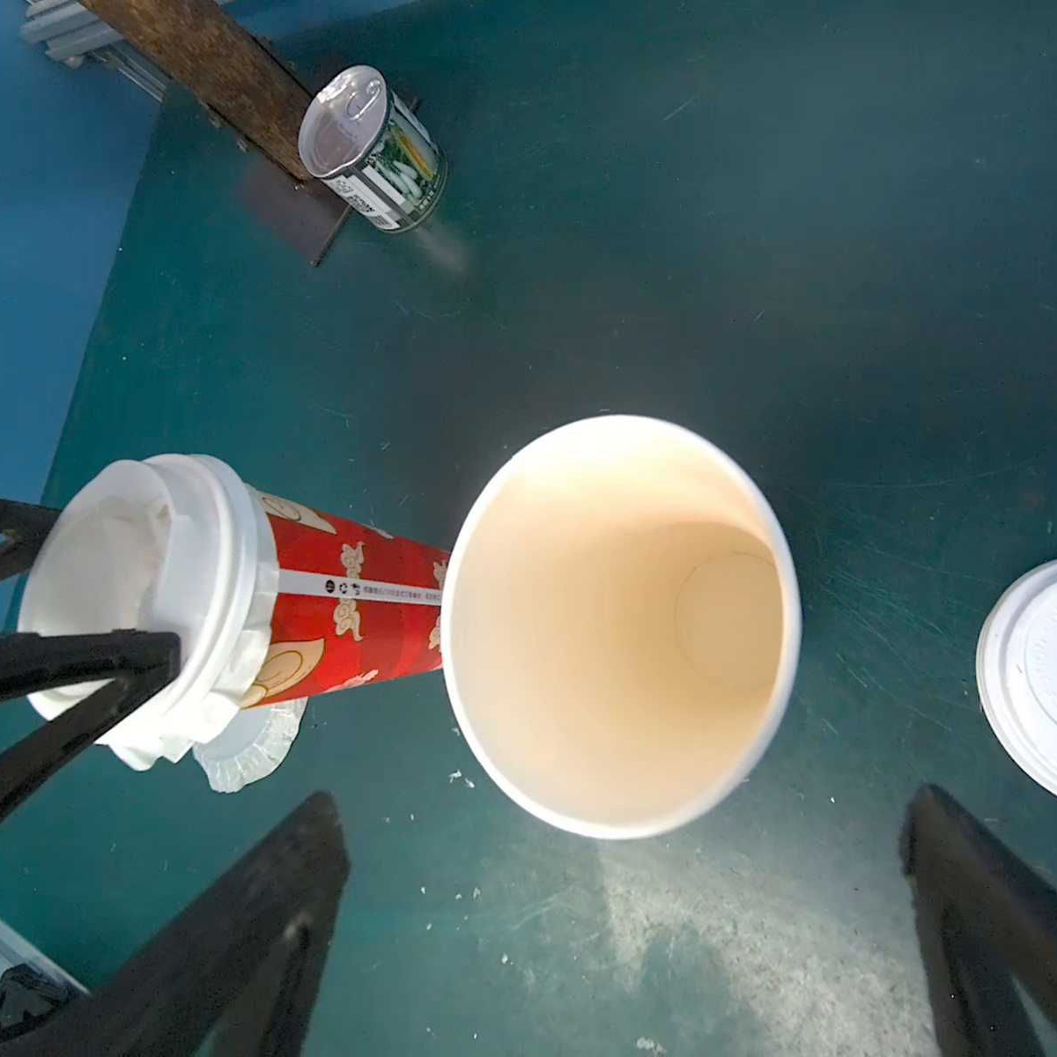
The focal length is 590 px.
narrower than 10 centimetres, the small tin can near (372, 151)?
Yes
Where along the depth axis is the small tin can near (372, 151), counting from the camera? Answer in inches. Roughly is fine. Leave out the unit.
15
